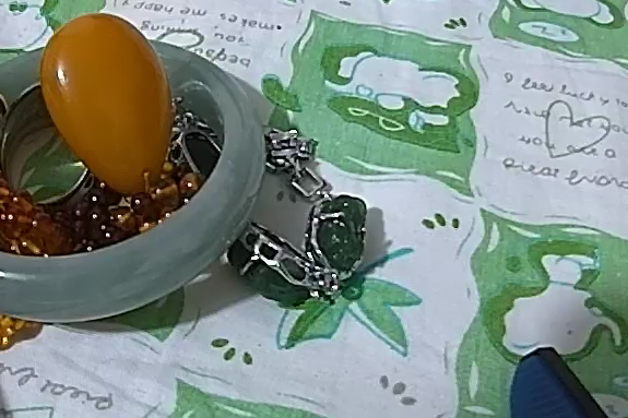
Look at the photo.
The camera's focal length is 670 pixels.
Work out how long the amber oval stone at (104, 86) is. Answer: Approximately 1.3 in
Please work out how wide the amber oval stone at (104, 86) is. Answer: Approximately 0.8 in
What's the z-distance of the amber oval stone at (104, 86) from the camera? Answer: Approximately 4.5 in
